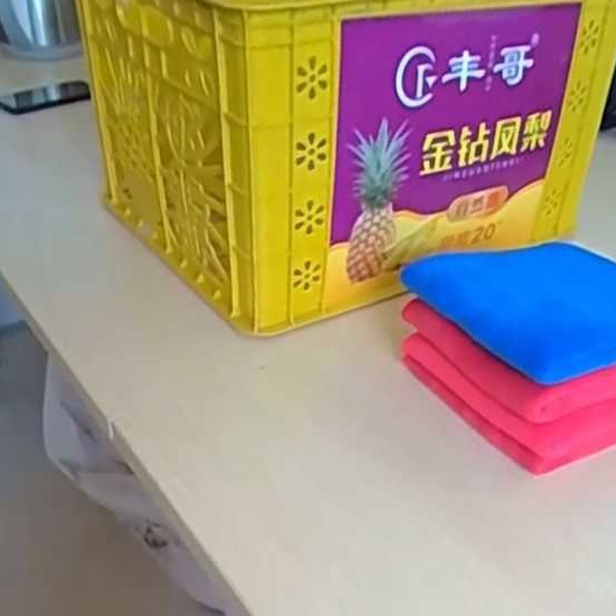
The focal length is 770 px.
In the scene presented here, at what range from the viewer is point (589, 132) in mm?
901

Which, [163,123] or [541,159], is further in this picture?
[541,159]

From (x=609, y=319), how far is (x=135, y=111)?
22.17 inches

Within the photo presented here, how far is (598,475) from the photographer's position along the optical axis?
0.566 metres

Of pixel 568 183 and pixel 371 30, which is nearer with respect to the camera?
pixel 371 30

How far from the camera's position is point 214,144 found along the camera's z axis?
26.71 inches

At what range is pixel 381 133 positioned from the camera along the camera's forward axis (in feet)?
2.293

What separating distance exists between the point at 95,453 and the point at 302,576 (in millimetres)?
1047

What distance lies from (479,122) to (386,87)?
0.436 feet

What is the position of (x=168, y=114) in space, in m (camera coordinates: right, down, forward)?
(-0.132, -0.183, 0.760)

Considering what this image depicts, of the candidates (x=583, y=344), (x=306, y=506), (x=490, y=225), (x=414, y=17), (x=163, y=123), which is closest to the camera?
(x=583, y=344)

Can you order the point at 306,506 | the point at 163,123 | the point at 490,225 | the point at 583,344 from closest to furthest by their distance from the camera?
the point at 583,344 < the point at 306,506 < the point at 163,123 < the point at 490,225

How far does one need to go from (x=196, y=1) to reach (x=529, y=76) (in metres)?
0.350

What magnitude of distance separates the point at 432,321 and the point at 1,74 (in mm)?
1653

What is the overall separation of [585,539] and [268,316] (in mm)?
345

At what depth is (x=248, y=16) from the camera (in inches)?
23.30

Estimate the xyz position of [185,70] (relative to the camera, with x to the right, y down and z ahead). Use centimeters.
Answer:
(-11.1, -21.5, 72.8)

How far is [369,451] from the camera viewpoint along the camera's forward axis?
651mm

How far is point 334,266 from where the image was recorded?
0.743 m

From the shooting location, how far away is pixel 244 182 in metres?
0.661

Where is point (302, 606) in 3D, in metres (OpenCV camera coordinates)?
(-0.004, 0.198, 0.503)

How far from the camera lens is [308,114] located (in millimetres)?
655

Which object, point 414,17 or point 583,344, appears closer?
point 583,344
